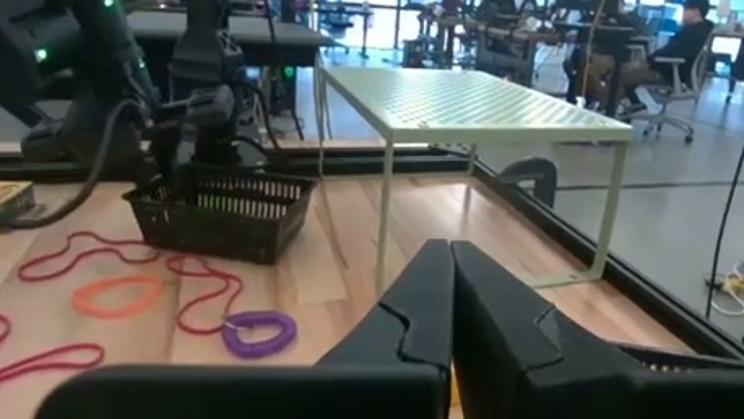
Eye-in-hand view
> Width across the purple coil, please. Answer in a sentence.
That'd be about 2.1 in.
